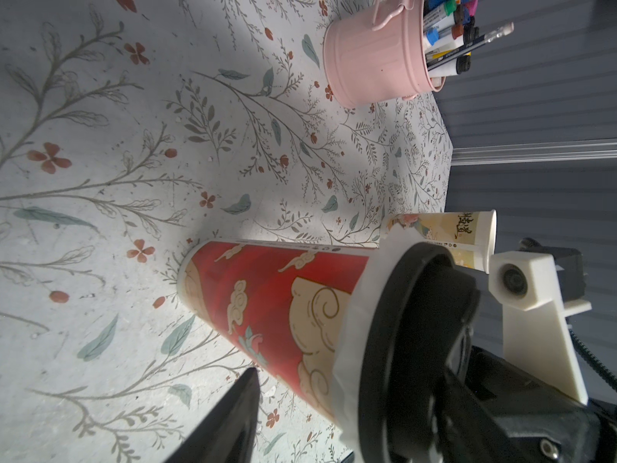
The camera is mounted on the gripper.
Q: Hey, is the pink pen holder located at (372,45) within 40 cm of your fingertips right now? Write 1 for yes and 0 for no.
A: 1
